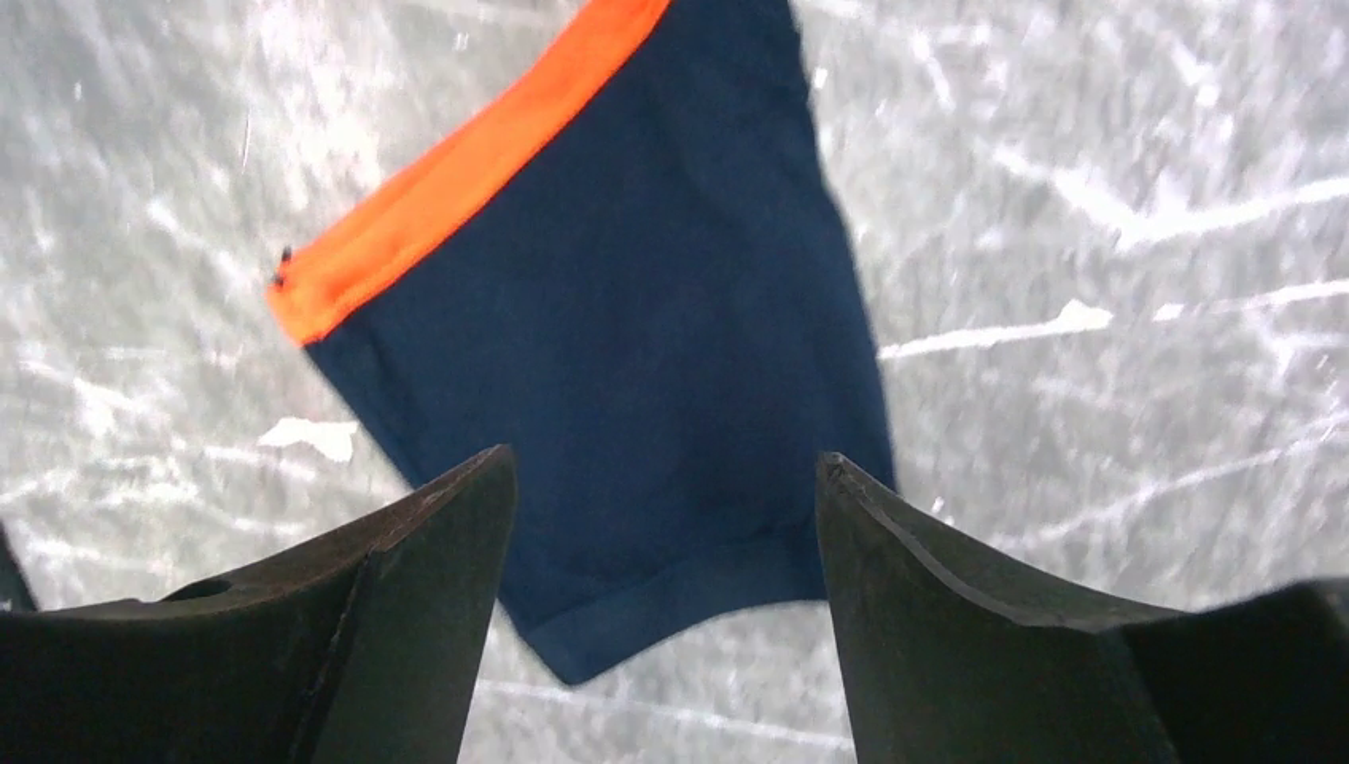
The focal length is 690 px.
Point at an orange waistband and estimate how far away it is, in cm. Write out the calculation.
Pixel: (390, 231)
Edge pixels: (451, 135), (498, 190)
Apparent size = √((498 - 451)² + (190 - 135)²) = 72 px
True size ≈ 2.3 cm
Distance from the camera = focal length × true size / apparent size = 690 × 2.3 / 72 = 22.0 cm
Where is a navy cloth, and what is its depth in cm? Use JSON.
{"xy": [625, 333], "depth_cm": 24.4}
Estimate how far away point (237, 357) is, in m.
0.247
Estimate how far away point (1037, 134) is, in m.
0.246
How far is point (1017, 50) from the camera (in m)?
0.238
